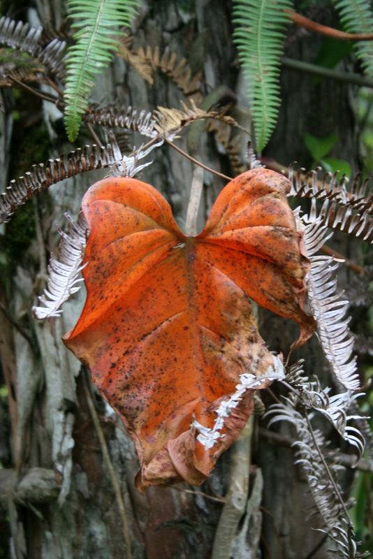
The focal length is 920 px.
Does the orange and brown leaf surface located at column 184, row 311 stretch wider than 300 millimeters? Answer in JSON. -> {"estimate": false}
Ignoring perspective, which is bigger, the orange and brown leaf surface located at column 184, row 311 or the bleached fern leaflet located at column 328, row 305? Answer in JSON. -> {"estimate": "orange and brown leaf surface"}
